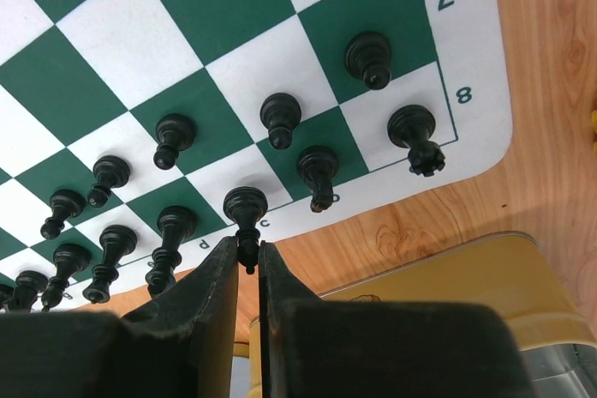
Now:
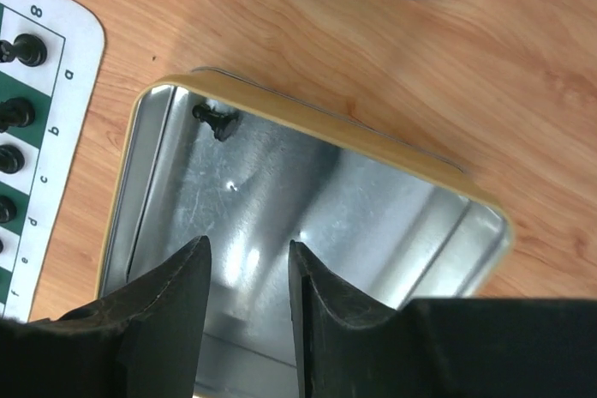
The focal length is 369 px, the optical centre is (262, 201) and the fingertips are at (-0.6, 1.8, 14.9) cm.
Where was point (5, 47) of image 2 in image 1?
[440, 156]
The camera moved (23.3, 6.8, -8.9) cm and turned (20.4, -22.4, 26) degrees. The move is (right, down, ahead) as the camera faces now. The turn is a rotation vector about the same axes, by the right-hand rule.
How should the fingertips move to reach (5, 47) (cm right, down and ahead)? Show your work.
Same point in image 1: (440, 156)
Lens distortion: small
With the camera's turn undone = (440, 156) rotated by (-20.4, 22.4, -26) degrees = (638, 157)
Disparity in x = 638 - 5 = 633 px
Pixels from centre = 638 - 262 = 376 px
Depth = (focal length · move right - pixels from centre · move ahead) / disparity = (369 · 23.3 - 376 · (-8.9)) / 633 = (8597.7 - (-3346.4)) / 633 = 11944.1 / 633 = 18.9 cm
Right of the camera ≈ -13.3 cm
Down from the camera ≈ -8.0 cm
From the fingertips = (right, down, depth) - fingertips = (-13.3, -8.0, 18.9) - (-0.6, 1.8, 14.9) = (-12.7, -9.8, 4.0) cm
Between the fingers? no
